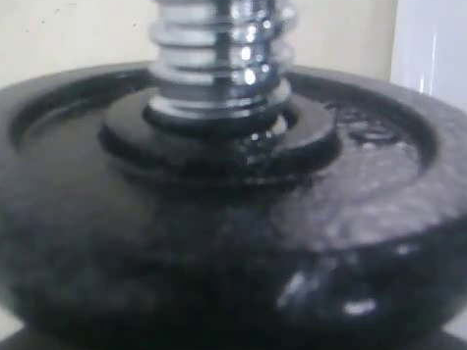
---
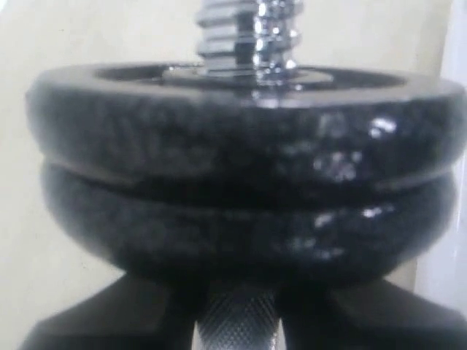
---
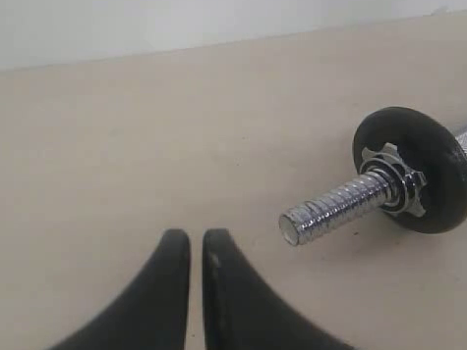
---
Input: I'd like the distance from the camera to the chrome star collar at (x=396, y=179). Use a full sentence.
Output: From where the picture was taken, the chrome star collar at (x=396, y=179) is about 0.304 metres away.
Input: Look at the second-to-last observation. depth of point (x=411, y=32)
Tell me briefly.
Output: The camera is separated from point (x=411, y=32) by 0.231 metres.
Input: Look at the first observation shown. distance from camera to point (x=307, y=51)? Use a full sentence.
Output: Seen from the camera, point (x=307, y=51) lies at a depth of 0.233 metres.
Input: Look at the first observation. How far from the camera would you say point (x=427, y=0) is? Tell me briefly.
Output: Measured from the camera, point (x=427, y=0) is 0.234 metres away.
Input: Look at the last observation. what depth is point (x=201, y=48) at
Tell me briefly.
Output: The camera's distance to point (x=201, y=48) comes out to 0.634 metres.
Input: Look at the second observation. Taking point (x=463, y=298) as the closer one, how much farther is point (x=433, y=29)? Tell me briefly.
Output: Depth-wise, point (x=433, y=29) exceeds point (x=463, y=298) by 0.045 metres.
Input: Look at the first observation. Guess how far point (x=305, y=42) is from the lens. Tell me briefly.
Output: The camera sees point (x=305, y=42) at a depth of 0.233 metres.
